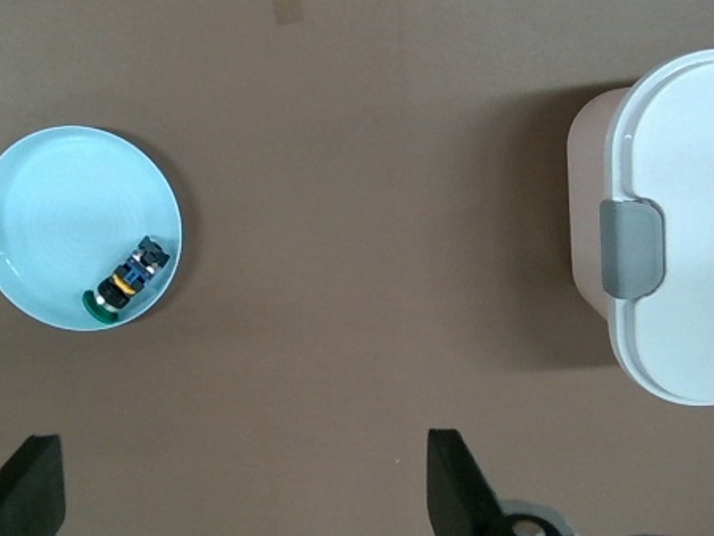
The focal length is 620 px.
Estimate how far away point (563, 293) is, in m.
0.555
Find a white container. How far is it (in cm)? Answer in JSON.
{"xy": [681, 155], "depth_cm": 38.2}
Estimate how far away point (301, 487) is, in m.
0.597
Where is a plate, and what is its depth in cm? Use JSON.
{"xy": [69, 201], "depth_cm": 55.1}
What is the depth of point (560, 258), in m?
0.550
